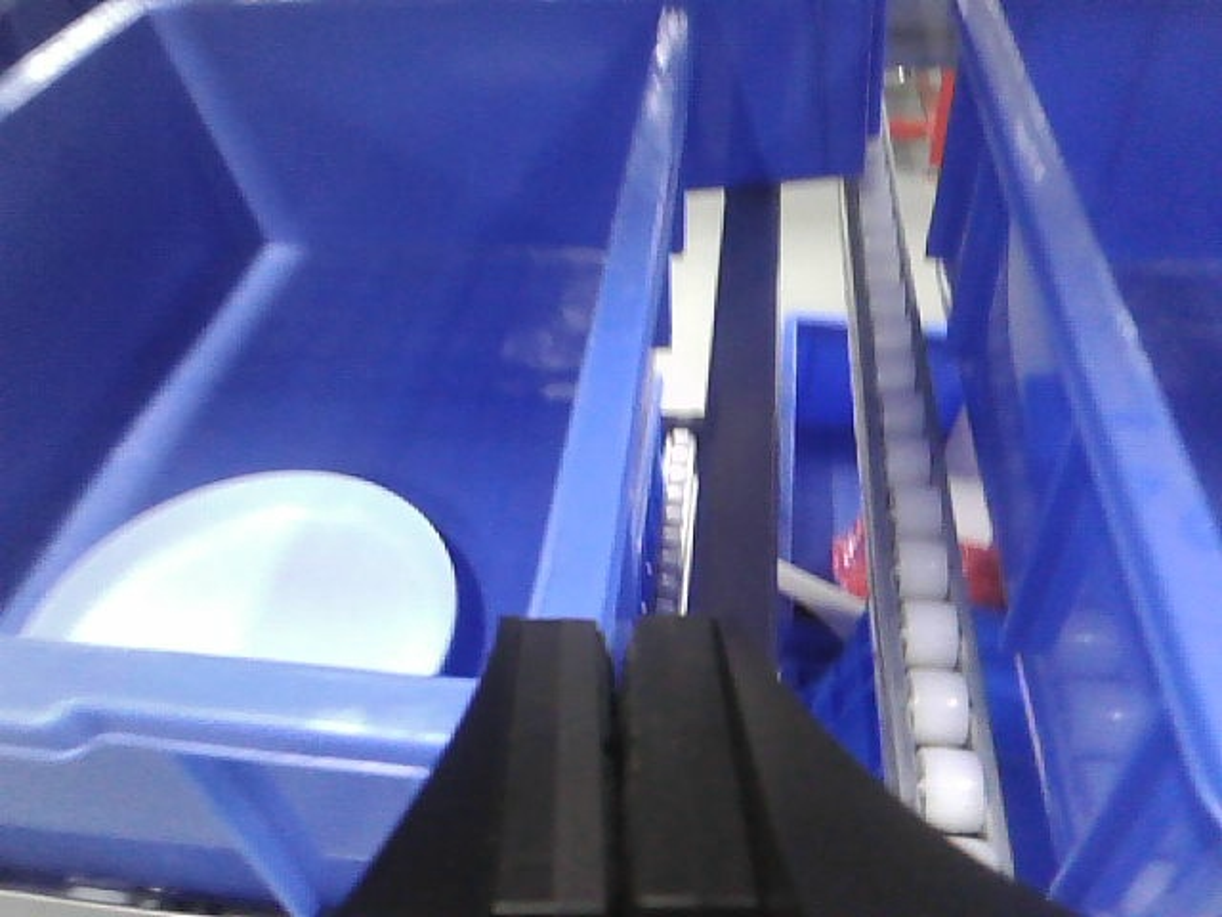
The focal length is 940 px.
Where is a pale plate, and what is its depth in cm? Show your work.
Pixel: (260, 572)
Opposite edges: (94, 547), (455, 581)
Span in the image = sqrt((455 - 94)^2 + (581 - 547)^2) = 363 px
Physical span: about 18.1 cm
Depth = focal length * physical span / span in the image = 940 * 18.1 / 363 = 46.9 cm
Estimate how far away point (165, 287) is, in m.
0.60
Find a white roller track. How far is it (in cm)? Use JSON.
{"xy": [917, 572], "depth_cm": 43.8}
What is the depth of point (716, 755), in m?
0.09
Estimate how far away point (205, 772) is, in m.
0.25
